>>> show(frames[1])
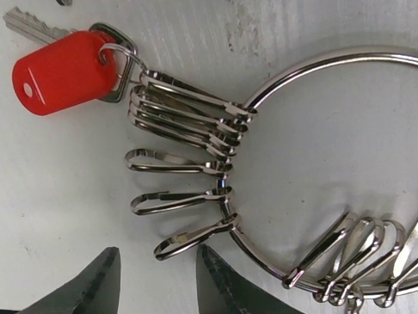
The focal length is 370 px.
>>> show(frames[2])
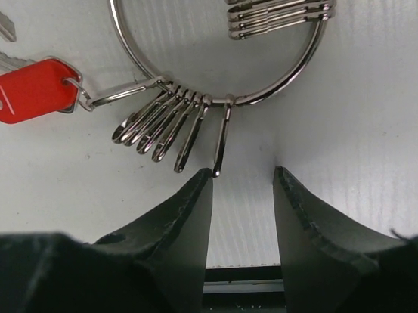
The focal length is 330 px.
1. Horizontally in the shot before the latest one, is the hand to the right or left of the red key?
right
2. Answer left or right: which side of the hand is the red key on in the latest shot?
left
